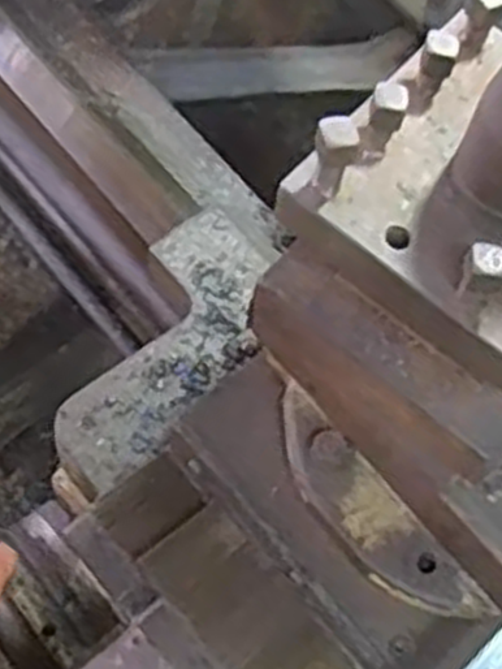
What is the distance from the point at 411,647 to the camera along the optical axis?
1.704ft

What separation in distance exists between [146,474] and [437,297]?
258mm

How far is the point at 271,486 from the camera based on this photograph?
550 mm

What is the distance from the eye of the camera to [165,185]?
2.447ft

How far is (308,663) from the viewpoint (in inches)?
21.35

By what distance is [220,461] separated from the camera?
56.0 cm

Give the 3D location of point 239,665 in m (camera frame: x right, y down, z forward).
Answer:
(-0.005, 0.173, 0.539)

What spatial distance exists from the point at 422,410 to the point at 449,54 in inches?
6.36

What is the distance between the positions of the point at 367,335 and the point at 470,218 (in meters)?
0.09

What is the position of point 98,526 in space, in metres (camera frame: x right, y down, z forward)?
(-0.086, 0.109, 0.587)

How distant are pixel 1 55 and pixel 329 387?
0.40m

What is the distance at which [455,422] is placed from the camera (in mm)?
469

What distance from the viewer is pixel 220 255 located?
669mm

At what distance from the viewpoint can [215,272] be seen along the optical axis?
26.12 inches

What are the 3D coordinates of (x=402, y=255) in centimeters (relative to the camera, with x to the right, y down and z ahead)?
(6.1, -3.2, 40.9)

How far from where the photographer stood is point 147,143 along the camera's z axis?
30.06 inches

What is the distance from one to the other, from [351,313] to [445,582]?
151mm
